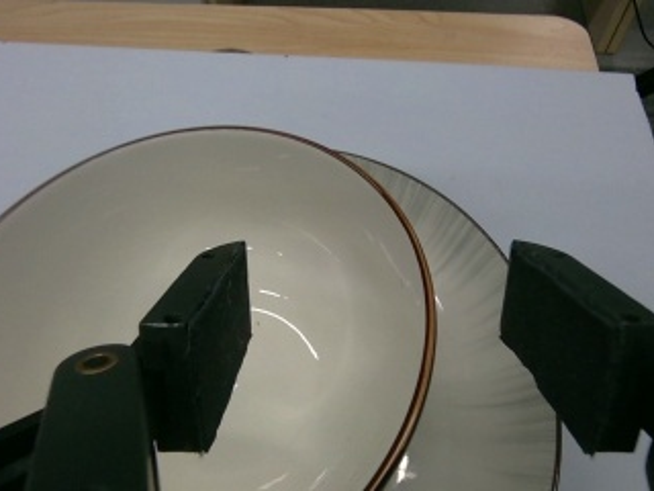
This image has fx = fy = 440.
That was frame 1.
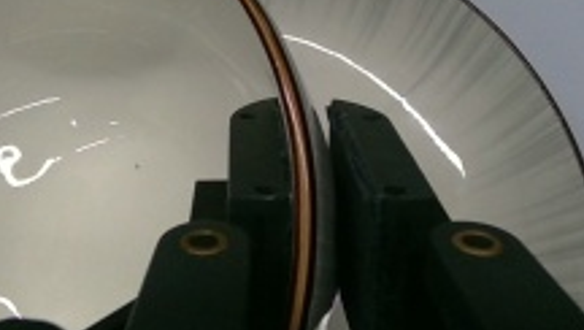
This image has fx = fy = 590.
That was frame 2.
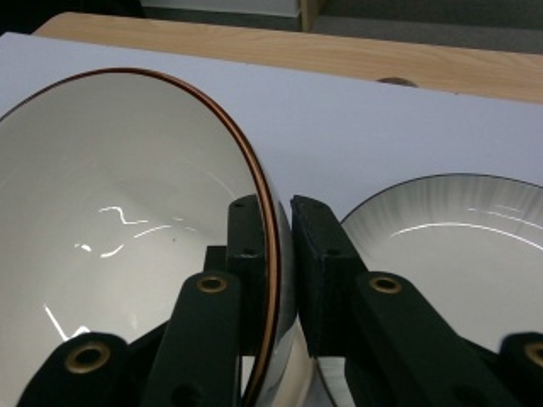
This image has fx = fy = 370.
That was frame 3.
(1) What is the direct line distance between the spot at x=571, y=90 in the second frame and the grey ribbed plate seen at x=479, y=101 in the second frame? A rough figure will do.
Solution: 4 centimeters
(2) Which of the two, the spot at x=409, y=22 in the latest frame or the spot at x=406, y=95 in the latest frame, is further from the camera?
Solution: the spot at x=409, y=22 in the latest frame
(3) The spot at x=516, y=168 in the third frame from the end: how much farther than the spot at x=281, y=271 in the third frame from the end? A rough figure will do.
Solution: 4 centimeters
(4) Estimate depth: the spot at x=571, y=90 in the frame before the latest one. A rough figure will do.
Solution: 17 centimeters
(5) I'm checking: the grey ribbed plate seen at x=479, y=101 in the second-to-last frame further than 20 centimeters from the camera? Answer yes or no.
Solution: no
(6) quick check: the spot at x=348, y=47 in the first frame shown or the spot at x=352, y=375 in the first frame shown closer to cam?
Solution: the spot at x=352, y=375 in the first frame shown
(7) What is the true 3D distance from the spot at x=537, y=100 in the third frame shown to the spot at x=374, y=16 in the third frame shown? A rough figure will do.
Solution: 124 centimeters
